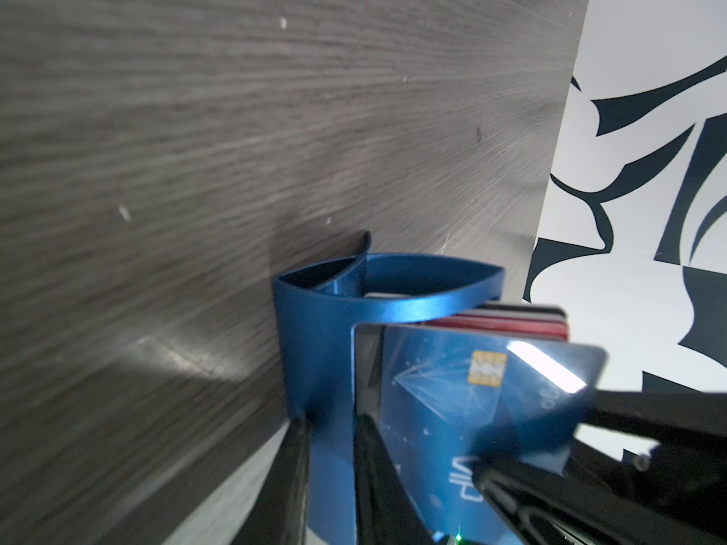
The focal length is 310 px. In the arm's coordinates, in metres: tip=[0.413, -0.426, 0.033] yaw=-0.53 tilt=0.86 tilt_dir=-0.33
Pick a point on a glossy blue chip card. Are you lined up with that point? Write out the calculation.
Glossy blue chip card: pixel (439, 415)
Spot straight below the gripper: (321, 437)
Gap right in the picture: about 0.015 m
Gap up in the picture: about 0.016 m
Picture right, in the arm's axes = (cos(yaw), sin(yaw)) = (cos(-0.53), sin(-0.53)) = (0.863, -0.506)
Picture up, in the arm's axes = (-sin(yaw), cos(yaw)) = (0.506, 0.863)
Move = gap right * picture right + gap up * picture up = 0.015 * (0.863, -0.506) + 0.016 * (0.506, 0.863) = (0.021, 0.006) m
Goal = tip + move = (0.413, -0.426) + (0.021, 0.006) = (0.434, -0.420) m
Distance to move = sqrt(0.021^2 + 0.006^2) = 0.022 m
Lined up (within 0.02 m)? 0.022 >= 0.02, so no
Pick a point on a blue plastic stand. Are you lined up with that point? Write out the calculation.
Blue plastic stand: pixel (307, 339)
Spot straight below the gripper: (321, 437)
Gap right in the picture: about -0.007 m
Gap up in the picture: about 0.036 m
Picture right, in the arm's axes = (cos(yaw), sin(yaw)) = (cos(-0.53), sin(-0.53)) = (0.863, -0.506)
Picture up, in the arm's axes = (-sin(yaw), cos(yaw)) = (0.506, 0.863)
Move = gap right * picture right + gap up * picture up = -0.007 * (0.863, -0.506) + 0.036 * (0.506, 0.863) = (0.012, 0.035) m
Goal = tip + move = (0.413, -0.426) + (0.012, 0.035) = (0.425, -0.391) m
Distance to move = sqrt(0.012^2 + 0.035^2) = 0.037 m
Lined up (within 0.02 m)? 0.037 >= 0.02, so no
